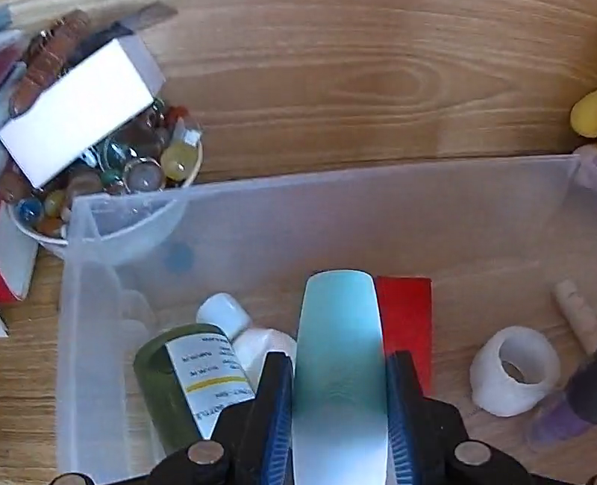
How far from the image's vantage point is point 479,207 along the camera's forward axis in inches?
8.79

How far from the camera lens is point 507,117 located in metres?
0.316

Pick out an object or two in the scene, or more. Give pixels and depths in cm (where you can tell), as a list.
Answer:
- red pack (409, 307): 19.9 cm
- white bottle (241, 329): 19.4 cm
- teal tube (338, 389): 10.9 cm
- green bottle (181, 381): 14.6 cm
- clear bin (312, 217)
- white ring (517, 370)

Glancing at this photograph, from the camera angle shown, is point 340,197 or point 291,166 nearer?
point 340,197

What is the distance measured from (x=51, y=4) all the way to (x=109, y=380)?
200 millimetres

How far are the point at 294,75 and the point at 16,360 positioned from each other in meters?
0.227

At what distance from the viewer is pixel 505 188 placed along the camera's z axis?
217mm

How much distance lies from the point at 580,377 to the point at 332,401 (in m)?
0.104

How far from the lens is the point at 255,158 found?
304mm

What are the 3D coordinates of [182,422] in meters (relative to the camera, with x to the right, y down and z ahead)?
(-0.041, 0.061, 0.145)

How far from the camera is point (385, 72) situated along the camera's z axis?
0.277 m

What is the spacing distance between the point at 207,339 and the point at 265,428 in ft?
0.271

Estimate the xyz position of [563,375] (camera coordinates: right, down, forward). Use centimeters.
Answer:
(13.8, 7.0, 20.5)

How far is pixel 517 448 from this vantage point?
0.179 m

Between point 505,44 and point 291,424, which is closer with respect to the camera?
point 291,424

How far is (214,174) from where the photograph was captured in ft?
0.999

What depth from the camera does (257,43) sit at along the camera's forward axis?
0.249 metres

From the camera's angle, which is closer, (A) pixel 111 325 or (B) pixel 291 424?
(B) pixel 291 424
